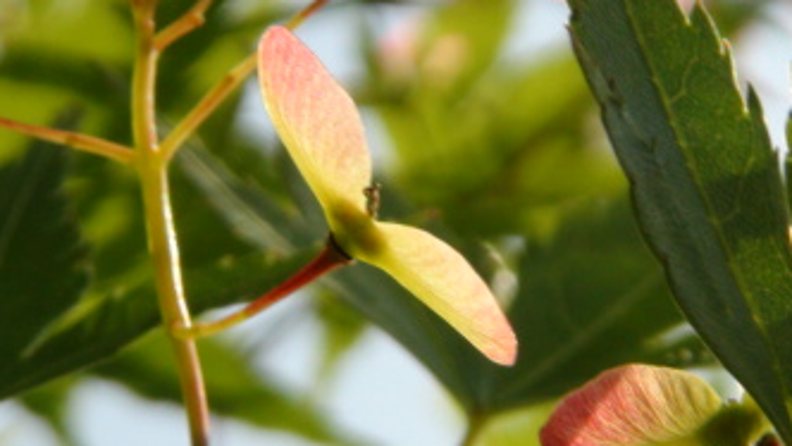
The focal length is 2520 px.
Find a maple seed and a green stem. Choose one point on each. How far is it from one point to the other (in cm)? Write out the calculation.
Maple seed: at (351, 201), depth ≈ 14.2 cm
Green stem: at (180, 347), depth ≈ 14.7 cm
Offset across the image ≈ 1.3 cm
Depth offset = 14.7 - 14.2 = 0.5 cm
Distance = sqrt(offset across the image^2 + depth offset^2) = sqrt(1.3^2 + 0.5^2) = 1.4 cm
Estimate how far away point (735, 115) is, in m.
0.136
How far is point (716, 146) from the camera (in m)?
0.137
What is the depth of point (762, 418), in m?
0.143
